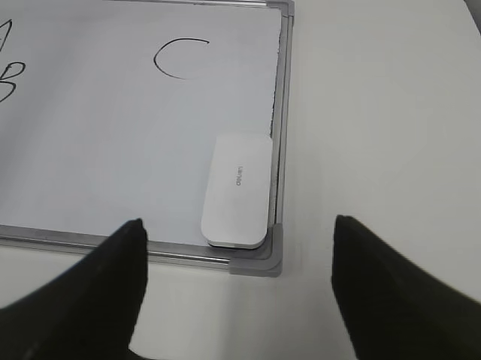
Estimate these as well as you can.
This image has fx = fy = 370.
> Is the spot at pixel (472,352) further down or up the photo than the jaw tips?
down
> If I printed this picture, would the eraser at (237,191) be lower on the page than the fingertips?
no
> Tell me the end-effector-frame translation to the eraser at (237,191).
2 mm to the right / 94 mm down / 210 mm forward
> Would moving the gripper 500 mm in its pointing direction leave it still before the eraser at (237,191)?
no
